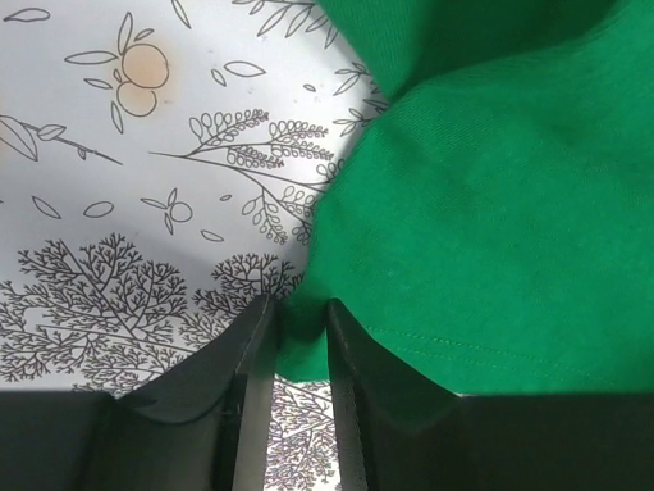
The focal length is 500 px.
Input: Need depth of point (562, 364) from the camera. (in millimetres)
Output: around 194 millimetres
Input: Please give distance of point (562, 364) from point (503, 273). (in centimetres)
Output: around 5.9 centimetres
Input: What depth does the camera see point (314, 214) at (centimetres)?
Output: around 13.8 centimetres
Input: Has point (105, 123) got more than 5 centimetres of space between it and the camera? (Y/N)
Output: Y
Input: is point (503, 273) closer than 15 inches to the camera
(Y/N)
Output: Y
